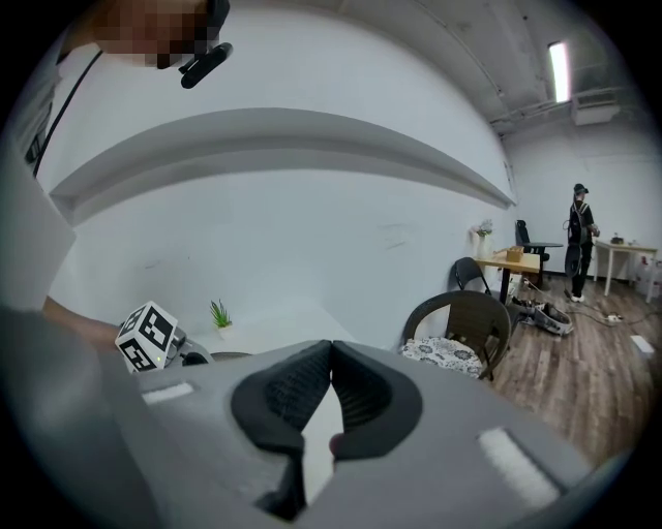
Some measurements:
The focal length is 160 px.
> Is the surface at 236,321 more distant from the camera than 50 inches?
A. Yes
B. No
B
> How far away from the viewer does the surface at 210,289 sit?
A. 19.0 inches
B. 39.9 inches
A
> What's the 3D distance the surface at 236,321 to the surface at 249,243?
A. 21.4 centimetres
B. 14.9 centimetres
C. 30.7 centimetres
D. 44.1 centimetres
C
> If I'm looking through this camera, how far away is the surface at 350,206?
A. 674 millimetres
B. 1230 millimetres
A
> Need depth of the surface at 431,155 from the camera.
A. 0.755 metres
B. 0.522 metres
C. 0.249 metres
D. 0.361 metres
A
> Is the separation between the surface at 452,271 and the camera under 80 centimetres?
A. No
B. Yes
A
